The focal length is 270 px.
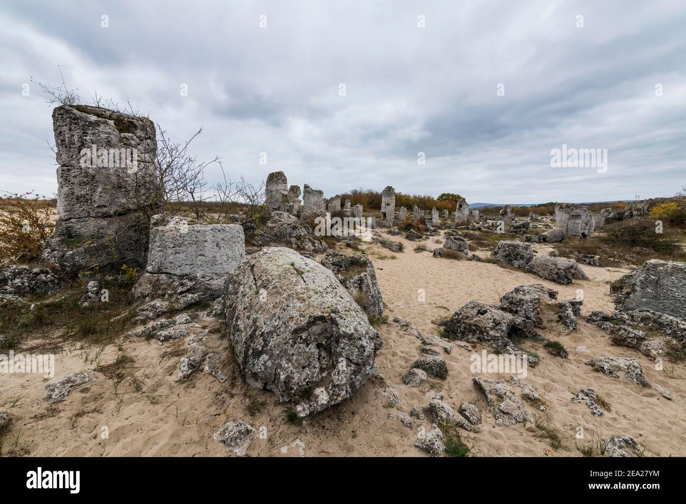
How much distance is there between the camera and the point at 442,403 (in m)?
3.31

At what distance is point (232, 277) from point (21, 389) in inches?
99.2

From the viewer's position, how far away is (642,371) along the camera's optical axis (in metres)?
4.28

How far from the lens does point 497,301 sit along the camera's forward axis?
315 inches

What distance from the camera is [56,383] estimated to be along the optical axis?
305 centimetres

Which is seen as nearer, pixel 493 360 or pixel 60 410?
pixel 60 410

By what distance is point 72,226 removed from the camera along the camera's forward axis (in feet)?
20.0

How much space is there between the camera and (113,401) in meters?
2.95

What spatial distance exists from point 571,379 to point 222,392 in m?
5.15

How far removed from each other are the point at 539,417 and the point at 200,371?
4349 mm

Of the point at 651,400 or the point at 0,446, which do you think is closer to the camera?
the point at 0,446

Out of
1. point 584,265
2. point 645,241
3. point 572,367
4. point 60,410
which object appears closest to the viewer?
point 60,410

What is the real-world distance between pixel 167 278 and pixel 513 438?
6120 millimetres

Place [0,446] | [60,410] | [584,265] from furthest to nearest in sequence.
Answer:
1. [584,265]
2. [60,410]
3. [0,446]

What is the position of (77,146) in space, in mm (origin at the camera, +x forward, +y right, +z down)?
(5891, -5889, -2345)

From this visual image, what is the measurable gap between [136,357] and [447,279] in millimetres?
9769

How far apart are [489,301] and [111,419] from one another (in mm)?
8622

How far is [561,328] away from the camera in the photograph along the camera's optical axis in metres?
5.55

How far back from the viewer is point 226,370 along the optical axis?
3.42m

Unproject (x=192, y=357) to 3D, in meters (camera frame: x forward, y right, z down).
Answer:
(3.57, -2.02, 1.41)

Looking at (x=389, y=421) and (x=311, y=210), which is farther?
(x=311, y=210)

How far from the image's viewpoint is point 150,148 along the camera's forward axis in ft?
22.5
